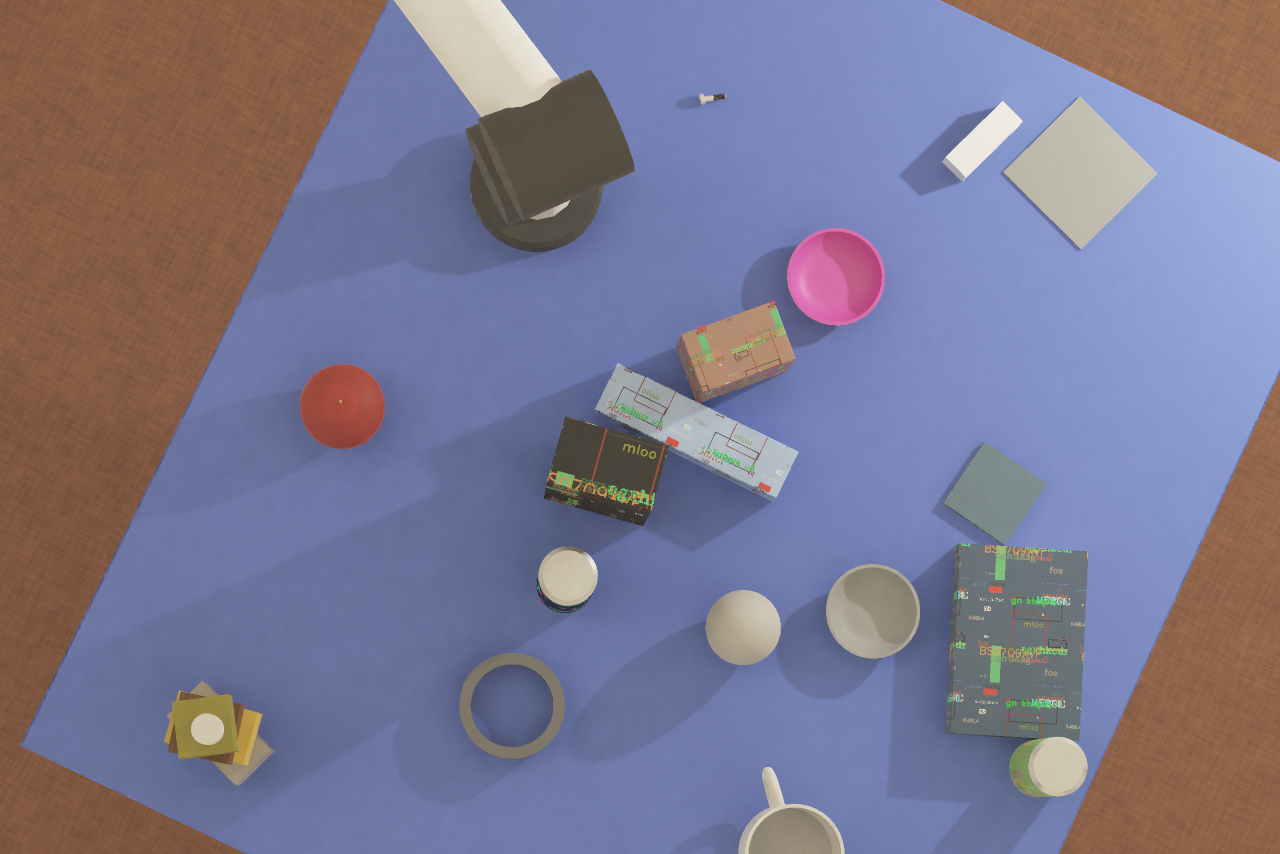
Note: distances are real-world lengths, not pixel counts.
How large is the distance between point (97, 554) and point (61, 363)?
0.23m

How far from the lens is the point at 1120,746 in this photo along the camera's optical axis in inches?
175.03

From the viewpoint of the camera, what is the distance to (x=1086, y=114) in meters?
3.58

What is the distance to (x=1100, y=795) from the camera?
14.563 feet

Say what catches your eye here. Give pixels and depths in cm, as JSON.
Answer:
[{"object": "block", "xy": [982, 141], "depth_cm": 355.4}, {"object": "can", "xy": [1048, 767], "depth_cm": 338.9}]

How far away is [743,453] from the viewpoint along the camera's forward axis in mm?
3502

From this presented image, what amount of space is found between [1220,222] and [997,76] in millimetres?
251

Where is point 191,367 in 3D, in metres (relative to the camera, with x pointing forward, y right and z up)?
(4.447, -0.524, 0.070)

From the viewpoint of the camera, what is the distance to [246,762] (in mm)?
3400

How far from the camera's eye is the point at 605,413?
11.485ft

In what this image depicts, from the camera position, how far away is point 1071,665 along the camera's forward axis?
349.9 cm

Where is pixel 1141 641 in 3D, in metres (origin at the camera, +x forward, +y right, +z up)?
(3.539, 0.467, -0.200)

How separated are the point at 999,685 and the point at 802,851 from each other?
237 mm

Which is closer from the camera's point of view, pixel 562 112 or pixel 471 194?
pixel 562 112

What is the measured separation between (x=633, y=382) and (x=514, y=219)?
8.86 inches

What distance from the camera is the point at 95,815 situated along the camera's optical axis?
14.399ft

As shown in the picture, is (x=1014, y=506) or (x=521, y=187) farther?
(x=1014, y=506)
